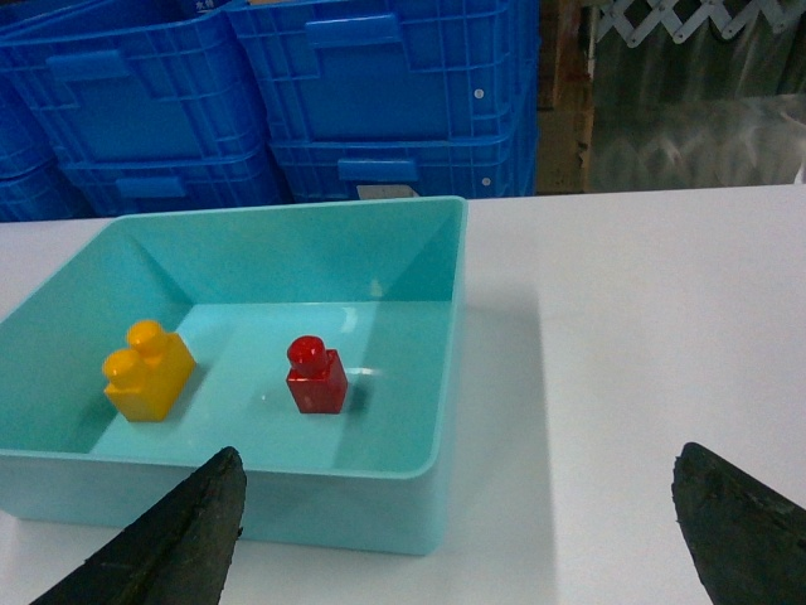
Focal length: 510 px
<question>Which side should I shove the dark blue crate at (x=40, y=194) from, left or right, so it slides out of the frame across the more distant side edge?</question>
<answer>left</answer>
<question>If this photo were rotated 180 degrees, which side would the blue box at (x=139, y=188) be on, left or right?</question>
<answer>right</answer>
